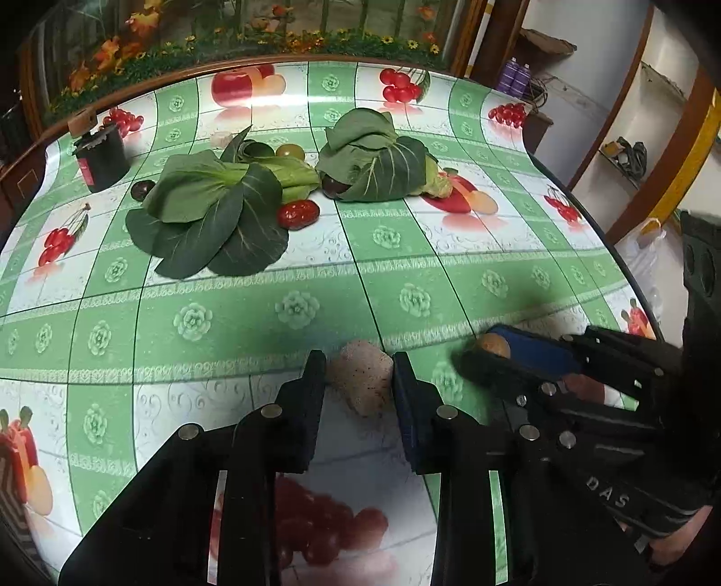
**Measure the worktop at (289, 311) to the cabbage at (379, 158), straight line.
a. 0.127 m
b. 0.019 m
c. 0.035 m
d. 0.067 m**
a.

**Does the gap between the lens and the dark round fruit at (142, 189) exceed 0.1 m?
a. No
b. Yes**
b.

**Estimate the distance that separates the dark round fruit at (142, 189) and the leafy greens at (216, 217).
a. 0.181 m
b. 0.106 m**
b.

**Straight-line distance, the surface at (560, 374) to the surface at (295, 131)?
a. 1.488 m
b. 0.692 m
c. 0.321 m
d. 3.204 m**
c.

